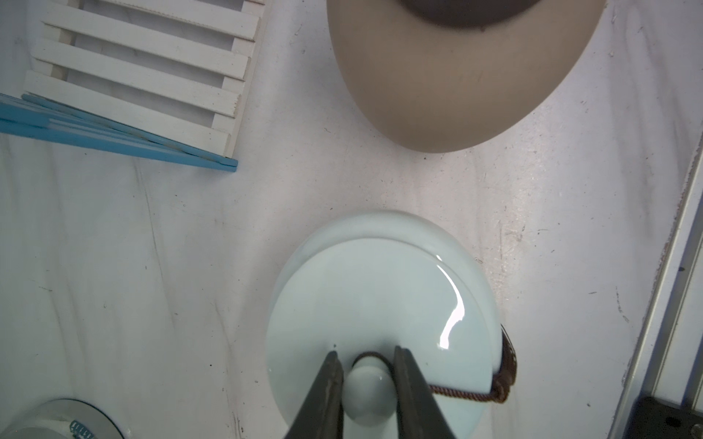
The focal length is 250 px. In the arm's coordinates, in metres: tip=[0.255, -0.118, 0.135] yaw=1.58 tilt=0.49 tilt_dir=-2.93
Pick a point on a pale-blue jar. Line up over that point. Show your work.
Pale-blue jar: pixel (380, 297)
Spot straight below the gripper: (363, 359)
Error right in the image ≈ 0.006 m
Error up in the image ≈ 0.024 m
Image right, in the arm's axes = (cos(yaw), sin(yaw)) = (cos(1.58), sin(1.58)) = (-0.009, 1.000)
Image up, in the arm's axes = (-sin(yaw), cos(yaw)) = (-1.000, -0.009)
Move = error right × image right + error up × image up = 0.006 × (-0.009, 1.000) + 0.024 × (-1.000, -0.009) = (-0.024, 0.006) m
Goal = tip + move = (0.255, -0.118) + (-0.024, 0.006) = (0.231, -0.112) m
Distance to move = √((-0.024)² + 0.006²) = 0.025 m
Lined up before the move (within 0.02 m)? 0.025 ≥ 0.02, so no
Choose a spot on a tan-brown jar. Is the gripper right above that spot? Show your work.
Tan-brown jar: pixel (456, 87)
Spot straight below the gripper: (363, 359)
Error right in the image ≈ 0.037 m
Error up in the image ≈ 0.099 m
Image right, in the arm's axes = (cos(yaw), sin(yaw)) = (cos(1.58), sin(1.58)) = (-0.009, 1.000)
Image up, in the arm's axes = (-sin(yaw), cos(yaw)) = (-1.000, -0.009)
Move = error right × image right + error up × image up = 0.037 × (-0.009, 1.000) + 0.099 × (-1.000, -0.009) = (-0.099, 0.036) m
Goal = tip + move = (0.255, -0.118) + (-0.099, 0.036) = (0.156, -0.082) m
Distance to move = √((-0.099)² + 0.036²) = 0.105 m
Lined up (within 0.02 m)? 0.105 ≥ 0.02, so no
